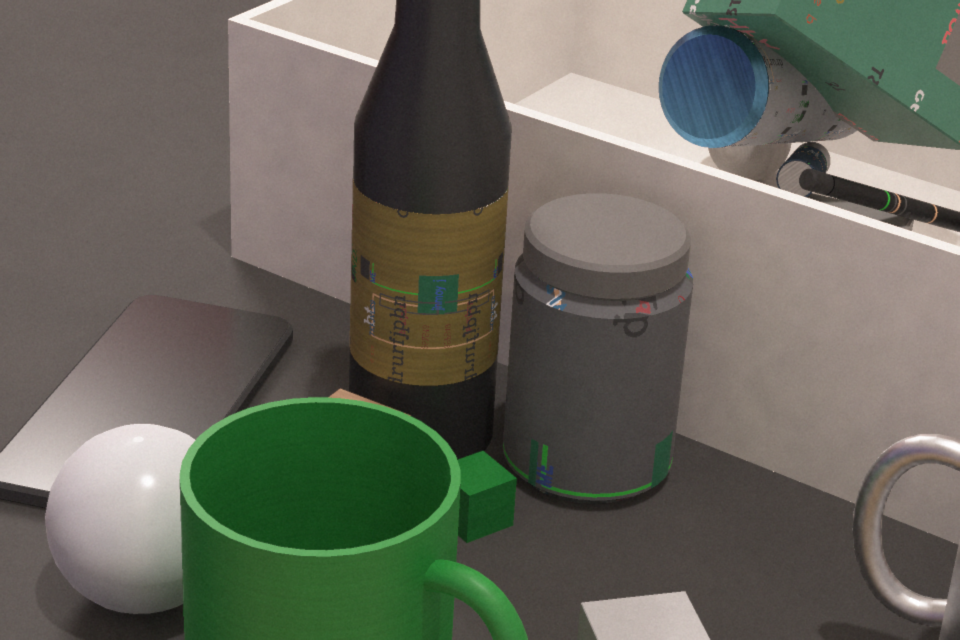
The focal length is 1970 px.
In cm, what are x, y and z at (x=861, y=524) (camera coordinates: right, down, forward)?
(13.1, 7.0, 67.5)

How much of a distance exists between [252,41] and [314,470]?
0.286m

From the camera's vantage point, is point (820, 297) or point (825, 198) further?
point (825, 198)

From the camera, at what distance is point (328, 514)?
0.663 m

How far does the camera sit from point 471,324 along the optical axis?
764 millimetres

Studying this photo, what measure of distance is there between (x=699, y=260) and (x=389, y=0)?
0.264 metres

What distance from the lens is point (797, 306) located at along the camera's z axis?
2.509ft

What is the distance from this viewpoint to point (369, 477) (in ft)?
2.140

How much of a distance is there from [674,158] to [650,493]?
0.133 metres

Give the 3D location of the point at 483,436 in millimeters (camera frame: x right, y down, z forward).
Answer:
(1, 47, 800)

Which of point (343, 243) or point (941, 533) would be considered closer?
point (941, 533)

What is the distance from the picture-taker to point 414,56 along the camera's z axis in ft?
2.353

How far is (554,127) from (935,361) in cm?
17.9

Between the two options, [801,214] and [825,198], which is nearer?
[801,214]

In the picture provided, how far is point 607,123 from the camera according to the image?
1088 millimetres

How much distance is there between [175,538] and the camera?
0.668 meters

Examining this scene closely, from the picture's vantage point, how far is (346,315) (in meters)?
0.896
